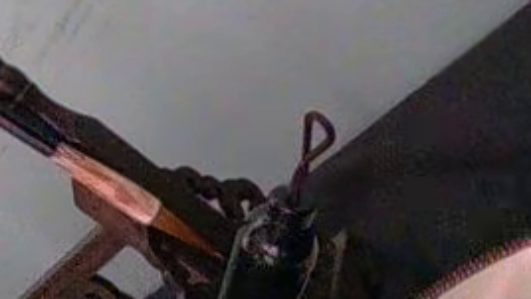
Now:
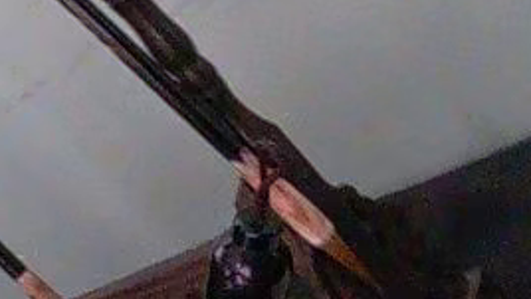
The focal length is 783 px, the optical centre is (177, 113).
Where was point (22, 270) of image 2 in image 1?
out of view
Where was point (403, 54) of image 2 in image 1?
[261, 48]
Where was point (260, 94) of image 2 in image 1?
[144, 113]
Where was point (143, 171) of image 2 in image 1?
[57, 213]
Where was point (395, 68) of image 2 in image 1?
[258, 63]
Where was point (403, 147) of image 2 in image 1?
[286, 139]
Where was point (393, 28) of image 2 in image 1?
[245, 25]
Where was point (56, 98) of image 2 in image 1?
out of view
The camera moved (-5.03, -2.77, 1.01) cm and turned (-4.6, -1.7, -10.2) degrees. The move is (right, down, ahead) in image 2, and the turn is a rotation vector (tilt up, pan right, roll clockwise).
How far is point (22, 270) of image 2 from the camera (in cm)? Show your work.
Match in image 1: out of view, so can't triangulate
Estimated depth: about 33.5 cm
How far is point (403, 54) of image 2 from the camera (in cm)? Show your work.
Match in image 1: (261, 48)
Lens distortion: small
Without the rotation = (261, 48) rotated by (4.6, 1.7, 10.2) degrees = (301, 2)
Parallax in x = 301 - 403 = -102 px
Pixels from centre = 301 - 177 = 124 px
Depth = (focal length * move right - pixels from centre * move ahead) / parallax = (783 * (-5.03) - 124 * 1.01) / (-102) = (-3938.49 - 125.24) / (-102) = -4063.73 / (-102) = 39.8 cm
